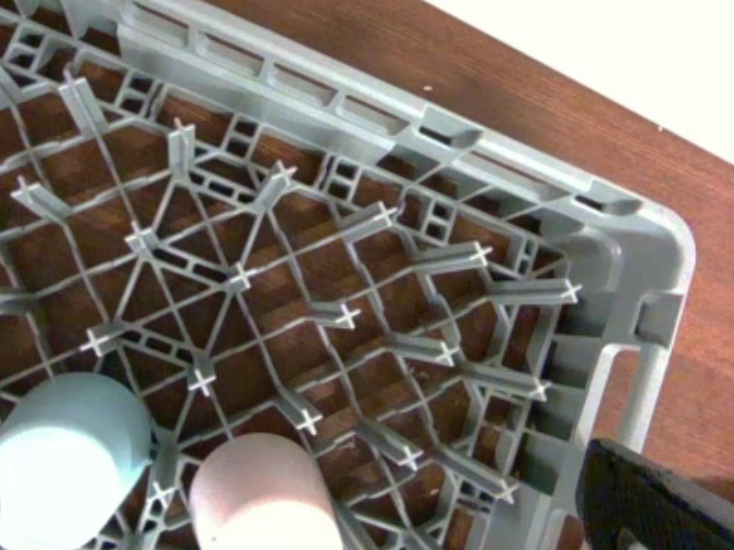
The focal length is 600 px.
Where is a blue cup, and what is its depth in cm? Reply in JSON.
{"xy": [70, 462], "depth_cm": 24.6}
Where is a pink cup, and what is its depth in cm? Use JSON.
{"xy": [261, 512], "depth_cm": 25.7}
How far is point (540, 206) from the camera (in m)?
0.340
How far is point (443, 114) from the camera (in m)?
0.294
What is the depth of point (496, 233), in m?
0.393
